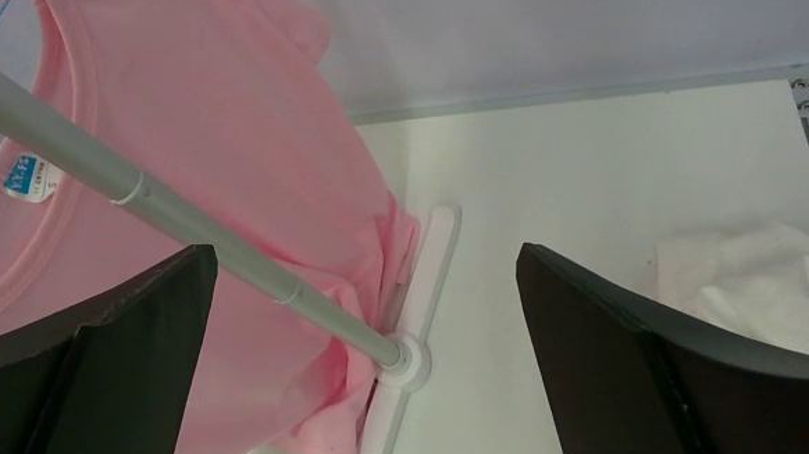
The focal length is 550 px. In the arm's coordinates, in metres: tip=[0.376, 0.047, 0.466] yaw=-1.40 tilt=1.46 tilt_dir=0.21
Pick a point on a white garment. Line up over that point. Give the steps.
White garment: at (742, 282)
Going straight down, the gripper lands at: (540, 447)
Gap right in the picture ≈ 0.171 m
Gap up in the picture ≈ 0.080 m
Picture right, in the arm's axes = (cos(yaw), sin(yaw)) = (cos(-1.40), sin(-1.40)) = (0.170, -0.985)
Picture up, in the arm's axes = (-sin(yaw), cos(yaw)) = (0.985, 0.170)
Move = gap right · picture right + gap up · picture up = 0.171 · (0.170, -0.985) + 0.080 · (0.985, 0.170) = (0.108, -0.155) m
Goal = tip + move = (0.376, 0.047) + (0.108, -0.155) = (0.484, -0.108) m
Length of the move = √(0.108² + (-0.155)²) = 0.189 m
Lined up to begin with (within 0.02 m)? 0.189 ≥ 0.02, so no
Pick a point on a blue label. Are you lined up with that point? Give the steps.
Blue label: at (20, 179)
Going straight down, the gripper lands at: (540, 447)
Gap right in the picture ≈ -0.210 m
Gap up in the picture ≈ 0.093 m
Picture right, in the arm's axes = (cos(yaw), sin(yaw)) = (cos(-1.40), sin(-1.40)) = (0.170, -0.985)
Picture up, in the arm's axes = (-sin(yaw), cos(yaw)) = (0.985, 0.170)
Move = gap right · picture right + gap up · picture up = -0.210 · (0.170, -0.985) + 0.093 · (0.985, 0.170) = (0.056, 0.223) m
Goal = tip + move = (0.376, 0.047) + (0.056, 0.223) = (0.432, 0.270) m
Length of the move = √(0.056² + 0.223²) = 0.230 m
Lined up (within 0.02 m)? 0.230 ≥ 0.02, so no
